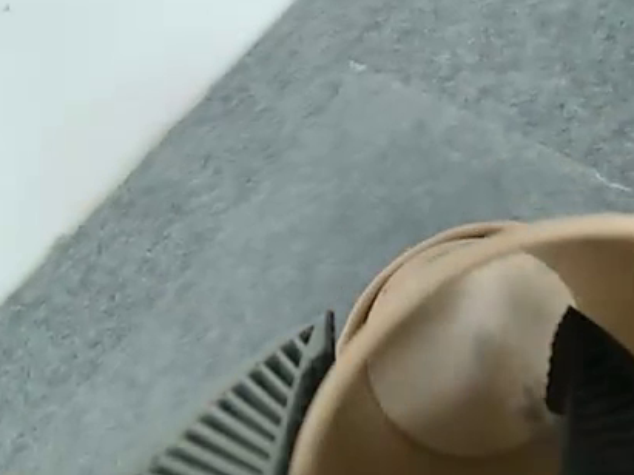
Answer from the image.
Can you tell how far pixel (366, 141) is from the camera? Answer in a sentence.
The z-distance from the camera to pixel (366, 141) is 432 mm.
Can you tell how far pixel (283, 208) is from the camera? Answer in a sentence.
The z-distance from the camera to pixel (283, 208) is 423 mm.
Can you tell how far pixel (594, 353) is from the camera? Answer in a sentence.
The z-distance from the camera to pixel (594, 353) is 112 mm.
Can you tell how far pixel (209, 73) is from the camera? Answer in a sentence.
The z-distance from the camera to pixel (209, 73) is 508 mm.
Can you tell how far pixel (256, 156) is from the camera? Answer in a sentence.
The z-distance from the camera to pixel (256, 156) is 453 mm.
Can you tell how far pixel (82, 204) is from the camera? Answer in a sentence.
The z-distance from the camera to pixel (82, 204) is 476 mm.
